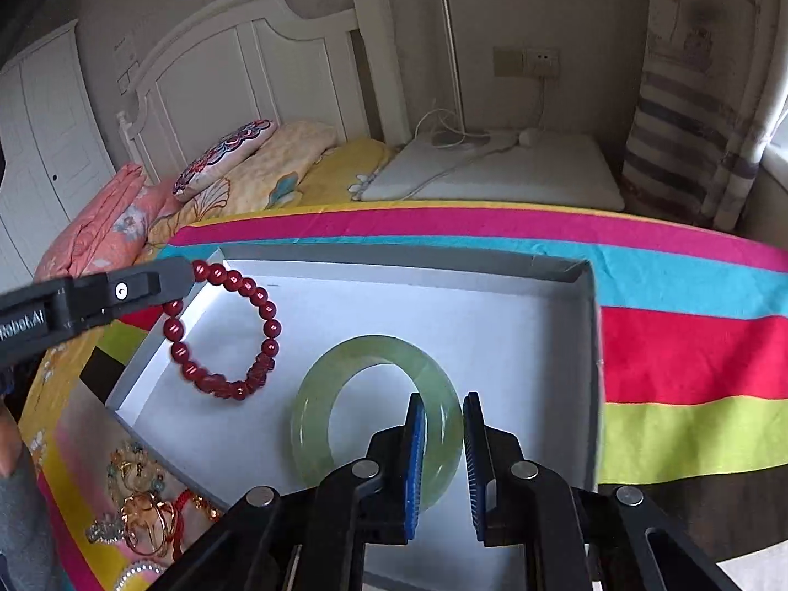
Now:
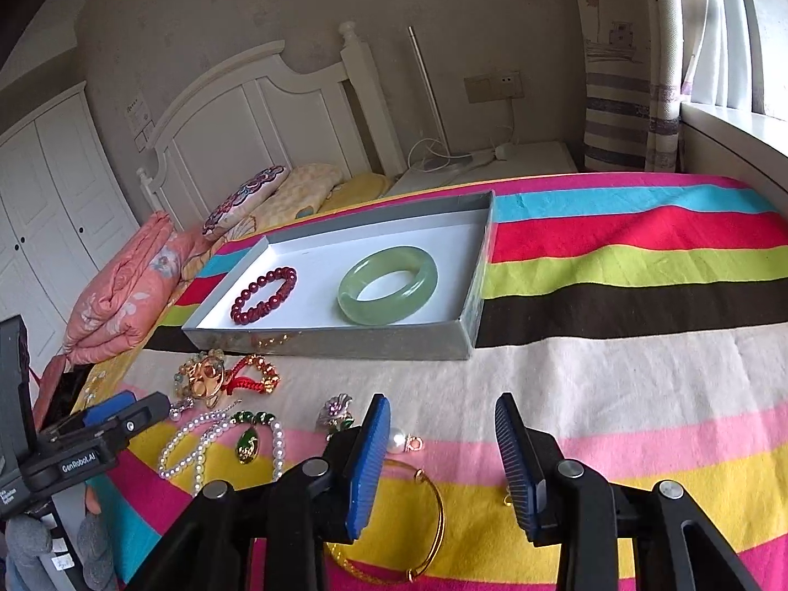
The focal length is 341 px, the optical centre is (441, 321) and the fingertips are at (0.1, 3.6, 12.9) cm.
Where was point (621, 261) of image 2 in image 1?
[742, 427]
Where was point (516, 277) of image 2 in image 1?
[616, 438]
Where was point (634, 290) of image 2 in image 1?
[751, 477]
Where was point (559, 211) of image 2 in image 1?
[659, 298]
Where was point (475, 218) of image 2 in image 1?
[548, 292]
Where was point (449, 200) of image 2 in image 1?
[515, 258]
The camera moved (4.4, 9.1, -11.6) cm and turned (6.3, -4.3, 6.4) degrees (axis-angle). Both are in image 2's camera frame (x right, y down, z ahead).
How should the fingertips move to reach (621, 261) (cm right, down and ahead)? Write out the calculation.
Same point in image 1: (742, 427)
Lens distortion: too large to triangulate
Depth by eye ~ 21.5 cm
Right of the camera ~ 12.7 cm
Down from the camera ~ -4.2 cm
Offset = (right, down, depth) - fingertips = (12.7, -4.2, 21.5) - (0.1, 3.6, 12.9) = (12.6, -7.8, 8.6) cm
Would the fingertips close on that exact spot? no
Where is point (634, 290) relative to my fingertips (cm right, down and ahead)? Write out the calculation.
Same point in image 1: (751, 477)
Lens distortion: too large to triangulate
Depth by eye ~ 19.8 cm
Right of the camera ~ 12.8 cm
Down from the camera ~ -2.0 cm
Offset = (right, down, depth) - fingertips = (12.8, -2.0, 19.8) - (0.1, 3.6, 12.9) = (12.7, -5.6, 6.9) cm
Would the fingertips close on that exact spot? no
